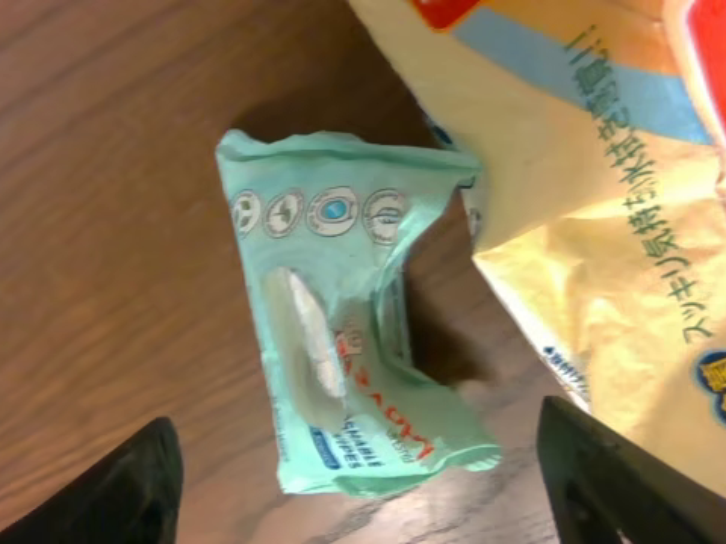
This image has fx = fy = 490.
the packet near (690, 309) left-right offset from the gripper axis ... right 3.0 in
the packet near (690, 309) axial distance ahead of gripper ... 0.9 in
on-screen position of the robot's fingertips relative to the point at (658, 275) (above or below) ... below
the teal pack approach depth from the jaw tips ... 1.9 in
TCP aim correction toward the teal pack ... left 0.1 in and up 1.4 in
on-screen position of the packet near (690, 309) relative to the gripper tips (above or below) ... above
